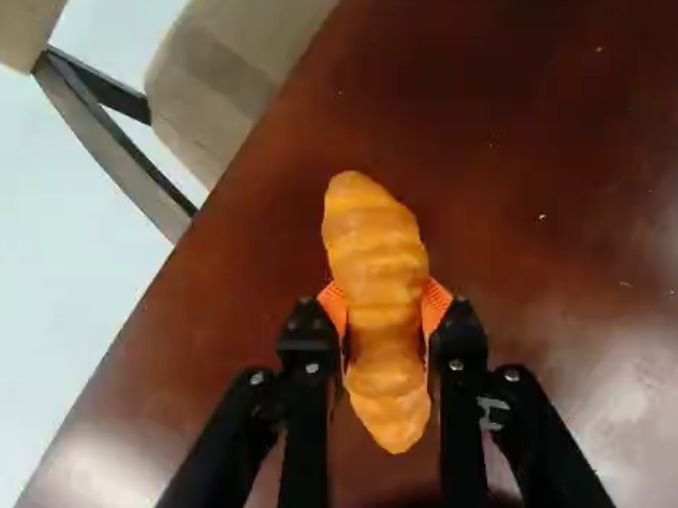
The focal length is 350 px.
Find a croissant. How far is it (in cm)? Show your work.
Pixel: (377, 257)
Edge pixels: (364, 175), (404, 449)
Span in the image = sqrt((404 - 364)**2 + (449 - 175)**2) = 277 px
Physical span ~ 13.1 cm
Depth = focal length * physical span / span in the image = 350 * 13.1 / 277 = 16.6 cm
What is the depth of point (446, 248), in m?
0.198
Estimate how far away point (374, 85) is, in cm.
19.2
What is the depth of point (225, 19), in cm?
44.5
